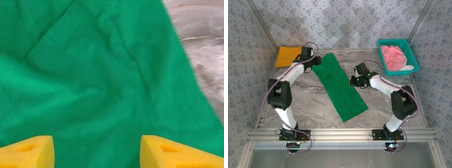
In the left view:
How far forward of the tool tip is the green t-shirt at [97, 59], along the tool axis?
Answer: approx. 6 in
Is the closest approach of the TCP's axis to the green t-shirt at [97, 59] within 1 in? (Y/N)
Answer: N
